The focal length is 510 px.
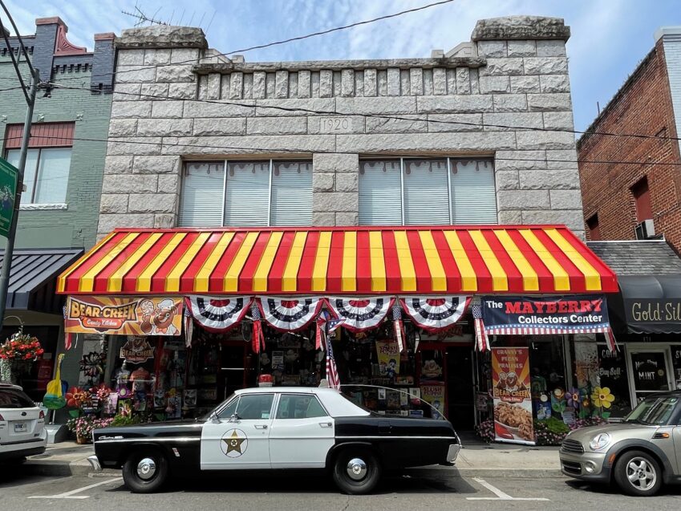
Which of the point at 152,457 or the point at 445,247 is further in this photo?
the point at 445,247

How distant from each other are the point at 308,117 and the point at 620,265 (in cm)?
836

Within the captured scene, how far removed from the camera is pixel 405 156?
12985 millimetres

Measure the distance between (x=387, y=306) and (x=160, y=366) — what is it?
5.55m

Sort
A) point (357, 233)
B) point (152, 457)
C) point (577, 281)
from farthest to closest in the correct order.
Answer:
1. point (357, 233)
2. point (577, 281)
3. point (152, 457)

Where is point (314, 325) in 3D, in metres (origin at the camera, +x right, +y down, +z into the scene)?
(-0.65, 1.71, 12.45)

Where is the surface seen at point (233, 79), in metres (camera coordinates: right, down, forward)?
(-2.83, -4.65, 13.37)

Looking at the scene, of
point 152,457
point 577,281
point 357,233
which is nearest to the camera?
point 152,457

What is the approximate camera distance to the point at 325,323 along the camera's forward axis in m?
10.0

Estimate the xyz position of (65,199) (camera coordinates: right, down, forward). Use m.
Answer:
(-7.08, -1.45, 13.07)

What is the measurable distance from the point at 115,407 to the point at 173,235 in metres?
4.05

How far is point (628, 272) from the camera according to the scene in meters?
11.6

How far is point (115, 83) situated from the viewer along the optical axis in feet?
44.4

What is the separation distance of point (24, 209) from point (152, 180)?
3.37m

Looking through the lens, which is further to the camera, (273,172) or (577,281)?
(273,172)

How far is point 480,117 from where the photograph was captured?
42.1 ft

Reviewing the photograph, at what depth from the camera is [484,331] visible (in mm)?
9854

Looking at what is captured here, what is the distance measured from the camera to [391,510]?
6.22 m

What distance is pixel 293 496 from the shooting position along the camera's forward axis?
6980 mm

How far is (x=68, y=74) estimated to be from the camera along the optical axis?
13673 mm

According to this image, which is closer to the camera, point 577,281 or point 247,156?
point 577,281

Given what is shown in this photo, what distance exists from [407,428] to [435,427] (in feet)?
1.35

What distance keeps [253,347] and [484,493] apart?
5.14m
